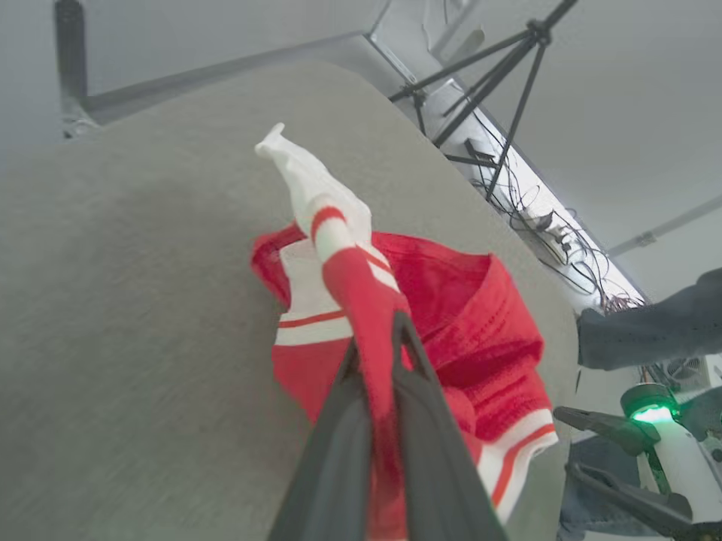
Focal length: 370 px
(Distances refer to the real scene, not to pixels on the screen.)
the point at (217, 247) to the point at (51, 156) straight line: 0.11 m
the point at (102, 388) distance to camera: 0.19 m
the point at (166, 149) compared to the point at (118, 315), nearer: The point at (118, 315)
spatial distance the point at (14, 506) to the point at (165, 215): 0.16 m
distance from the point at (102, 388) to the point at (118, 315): 0.04 m
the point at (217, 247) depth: 0.25 m
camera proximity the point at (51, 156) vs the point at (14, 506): The point at (14, 506)
